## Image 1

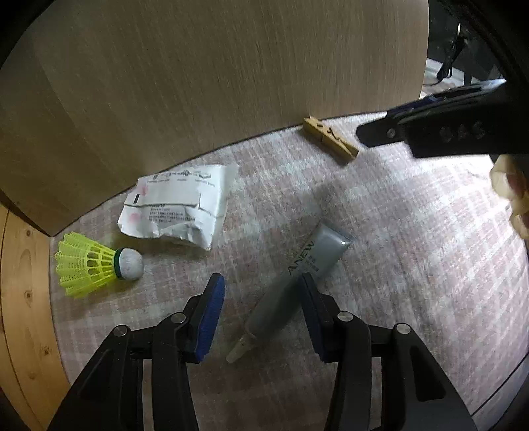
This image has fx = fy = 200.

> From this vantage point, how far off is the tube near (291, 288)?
117 millimeters
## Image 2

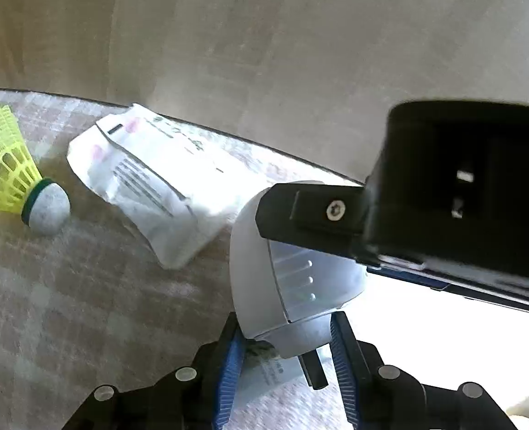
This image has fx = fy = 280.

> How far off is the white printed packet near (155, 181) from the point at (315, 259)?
92 millimeters
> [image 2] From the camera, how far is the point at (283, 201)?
79 millimeters
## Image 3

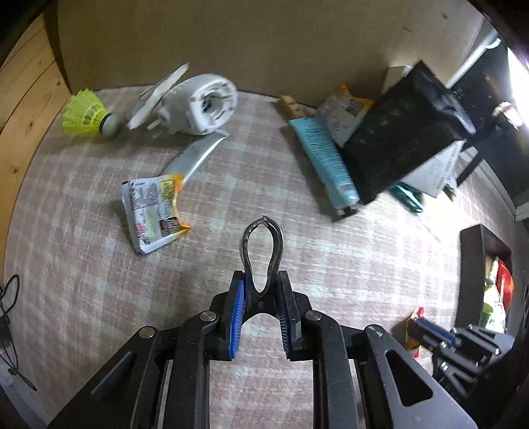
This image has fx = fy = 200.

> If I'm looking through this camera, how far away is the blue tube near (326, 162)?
180 millimeters
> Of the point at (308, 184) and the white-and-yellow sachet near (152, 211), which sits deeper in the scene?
the point at (308, 184)
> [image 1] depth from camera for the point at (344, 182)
151 millimeters
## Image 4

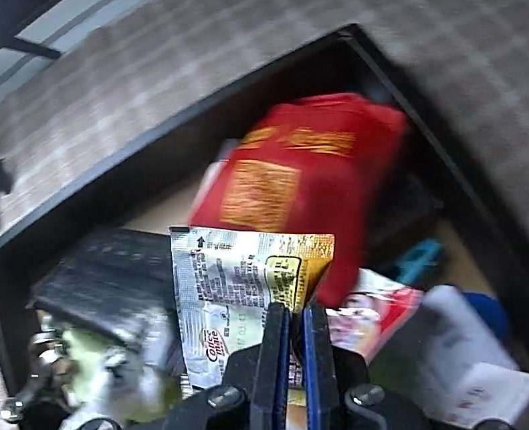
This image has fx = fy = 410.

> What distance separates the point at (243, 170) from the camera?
211 millimeters
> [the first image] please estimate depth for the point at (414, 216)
134 millimeters
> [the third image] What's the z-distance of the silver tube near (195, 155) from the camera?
178 millimeters
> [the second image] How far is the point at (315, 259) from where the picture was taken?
82 millimeters
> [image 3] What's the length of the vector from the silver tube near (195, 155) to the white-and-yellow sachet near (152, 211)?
66 millimeters
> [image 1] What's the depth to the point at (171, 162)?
163 millimeters
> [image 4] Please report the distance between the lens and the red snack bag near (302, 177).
196 millimeters
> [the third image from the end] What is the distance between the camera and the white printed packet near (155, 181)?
134 millimeters
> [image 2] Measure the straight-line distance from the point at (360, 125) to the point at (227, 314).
114 millimeters
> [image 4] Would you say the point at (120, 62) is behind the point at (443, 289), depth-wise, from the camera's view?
yes
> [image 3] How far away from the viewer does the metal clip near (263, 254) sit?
164 millimeters
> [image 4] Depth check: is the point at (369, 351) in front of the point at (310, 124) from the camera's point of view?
yes
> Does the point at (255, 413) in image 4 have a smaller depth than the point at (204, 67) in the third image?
yes
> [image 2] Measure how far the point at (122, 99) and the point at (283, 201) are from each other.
128 millimeters
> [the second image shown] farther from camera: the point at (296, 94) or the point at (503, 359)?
the point at (503, 359)
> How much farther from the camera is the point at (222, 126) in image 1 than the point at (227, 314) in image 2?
34 millimeters
